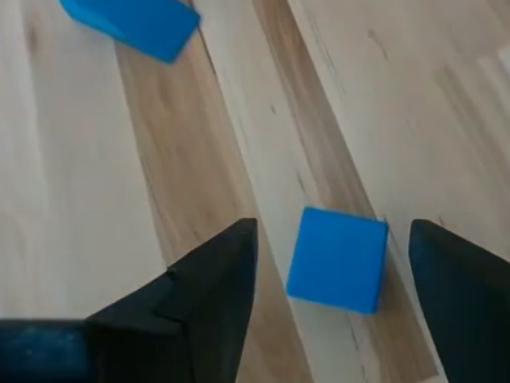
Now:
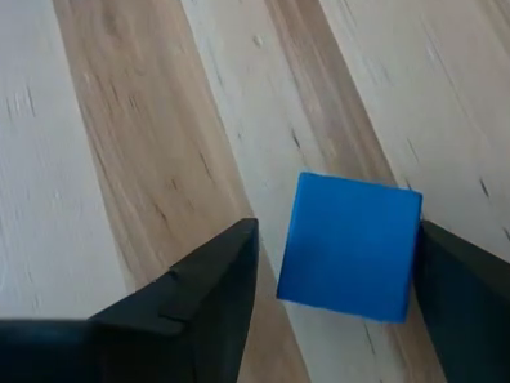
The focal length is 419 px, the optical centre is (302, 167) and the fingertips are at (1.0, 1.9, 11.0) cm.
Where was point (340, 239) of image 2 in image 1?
[331, 251]
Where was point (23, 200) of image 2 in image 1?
[94, 226]
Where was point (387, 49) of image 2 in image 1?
[370, 119]
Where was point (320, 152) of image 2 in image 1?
[319, 193]
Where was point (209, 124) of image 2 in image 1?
[236, 171]
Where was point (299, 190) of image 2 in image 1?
[303, 220]
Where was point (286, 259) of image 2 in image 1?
[292, 269]
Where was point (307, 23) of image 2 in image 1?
[311, 98]
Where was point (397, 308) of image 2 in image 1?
[370, 303]
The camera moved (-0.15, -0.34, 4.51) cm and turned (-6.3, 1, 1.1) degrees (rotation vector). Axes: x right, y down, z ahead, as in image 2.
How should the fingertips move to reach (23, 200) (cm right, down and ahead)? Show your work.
In image 1: (94, 226)
Lens distortion: small
Without the rotation = (94, 226) rotated by (6.3, -1, -1.1) degrees = (88, 184)
Parallax in x = 88 − 23 = 65 px
Pixels from centre = 88 − 302 = -214 px
Depth = (focal length × move right − pixels from centre × move ahead) / parallax = (419 × (-0.15) − (-214) × 4.51) / 65 = (-62.85 − (-965.14)) / 65 = 902.29 / 65 = 13.9 cm
Right of the camera = (x − centre x) × depth / focal length = (23 − 302) × 13.9 / 419 = -9.3 cm
Down from the camera = (y − centre y) × depth / focal length = (200 − 167) × 13.9 / 419 = 1.1 cm
From the fingertips = (right, down, depth) − fingertips = (-9.3, 1.1, 13.9) − (1.0, 1.9, 11.0) = (-10.3, -0.8, 2.9) cm
If I closed now, would that point be between the fingertips? no
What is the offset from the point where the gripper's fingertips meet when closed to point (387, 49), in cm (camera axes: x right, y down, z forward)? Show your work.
In image 1: (370, 119)
Lens distortion: small
Without the rotation = (370, 119) rotated by (6.3, -1, -1.1) degrees = (362, 70)
Parallax in x = 362 − 387 = -25 px
Pixels from centre = 362 − 302 = 60 px
Depth = (focal length × move right − pixels from centre × move ahead) / parallax = (419 × (-0.15) − 60 × 4.51) / (-25) = (-62.85 − 270.6) / (-25) = -333.45 / (-25) = 13.3 cm
Right of the camera = (x − centre x) × depth / focal length = (387 − 302) × 13.3 / 419 = 2.7 cm
Down from the camera = (y − centre y) × depth / focal length = (49 − 167) × 13.3 / 419 = -3.7 cm
From the fingertips = (right, down, depth) − fingertips = (2.7, -3.7, 13.3) − (1.0, 1.9, 11.0) = (1.7, -5.6, 2.3) cm
If I closed now, would that point be between the fingertips? no
